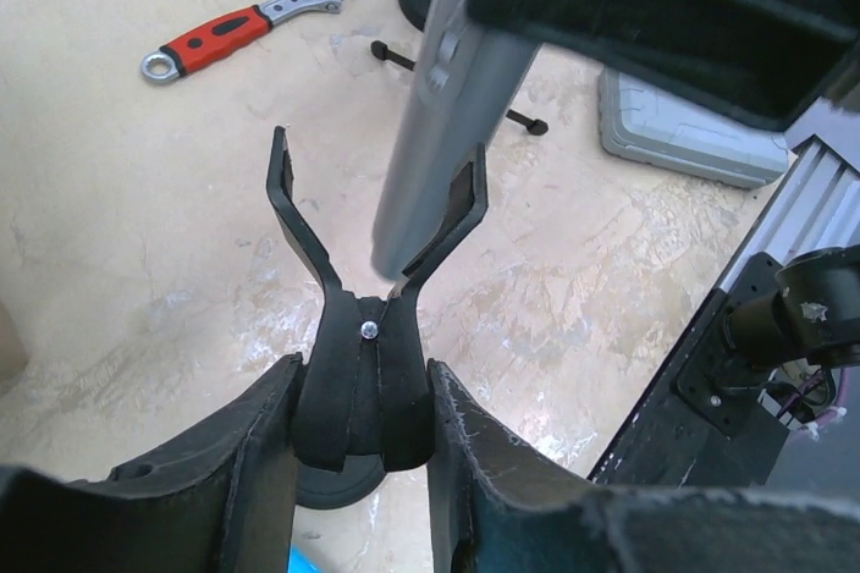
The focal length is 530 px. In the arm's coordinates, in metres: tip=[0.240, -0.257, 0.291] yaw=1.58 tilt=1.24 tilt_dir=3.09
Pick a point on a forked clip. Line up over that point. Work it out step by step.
Forked clip: pixel (359, 347)
Spot straight below the gripper: (368, 370)
Offset right in the image ≈ -0.005 m
Offset up in the image ≈ 0.001 m
Image right, in the arm's axes = (cos(yaw), sin(yaw)) = (cos(1.58), sin(1.58)) = (-0.009, 1.000)
Image up, in the arm's axes = (-sin(yaw), cos(yaw)) = (-1.000, -0.009)
Move = offset right × image right + offset up × image up = -0.005 × (-0.009, 1.000) + 0.001 × (-1.000, -0.009) = (-0.001, -0.005) m
New position = tip + move = (0.240, -0.257) + (-0.001, -0.005) = (0.239, -0.262) m
Distance to move = √((-0.001)² + (-0.005)²) = 0.005 m
Lined up before the move (within 0.02 m)? 0.005 < 0.02, so yes
